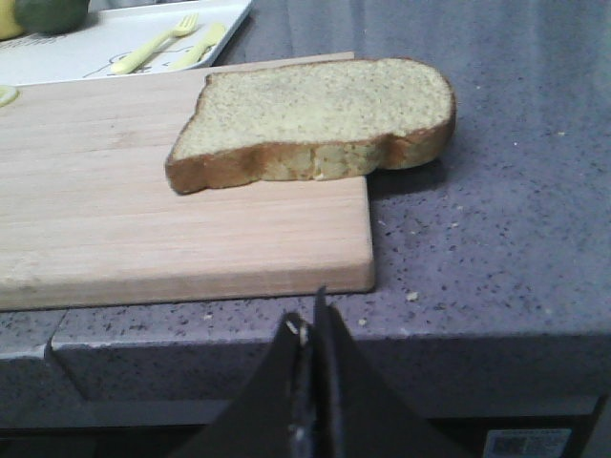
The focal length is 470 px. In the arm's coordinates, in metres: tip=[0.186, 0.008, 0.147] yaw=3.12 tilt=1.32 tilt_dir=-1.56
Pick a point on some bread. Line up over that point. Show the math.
Bread: pixel (345, 118)
Going straight down, the gripper lands at: (333, 437)
Gap right in the picture ≈ 0.018 m
Gap up in the picture ≈ 0.141 m
Picture right, in the arm's axes = (cos(yaw), sin(yaw)) = (cos(3.12), sin(3.12)) = (-1.000, 0.022)
Picture up, in the arm's axes = (-sin(yaw), cos(yaw)) = (-0.022, -1.000)
Move = gap right × picture right + gap up × picture up = 0.018 × (-1.000, 0.022) + 0.141 × (-0.022, -1.000) = (-0.021, -0.141) m
New position = tip + move = (0.186, 0.008) + (-0.021, -0.141) = (0.165, -0.133) m
Length of the move = √((-0.021)² + (-0.141)²) = 0.143 m
Lined up before moving (within 0.02 m)? 0.143 ≥ 0.02, so no
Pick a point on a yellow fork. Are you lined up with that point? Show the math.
Yellow fork: pixel (130, 62)
Going straight down, the gripper lands at: (333, 437)
Gap right in the picture ≈ -0.164 m
Gap up in the picture ≈ 0.358 m
Picture right, in the arm's axes = (cos(yaw), sin(yaw)) = (cos(3.12), sin(3.12)) = (-1.000, 0.022)
Picture up, in the arm's axes = (-sin(yaw), cos(yaw)) = (-0.022, -1.000)
Move = gap right × picture right + gap up × picture up = -0.164 × (-1.000, 0.022) + 0.358 × (-0.022, -1.000) = (0.156, -0.362) m
New position = tip + move = (0.186, 0.008) + (0.156, -0.362) = (0.342, -0.354) m
Length of the move = √(0.156² + (-0.362)²) = 0.394 m
Lined up (within 0.02 m)? 0.394 ≥ 0.02, so no
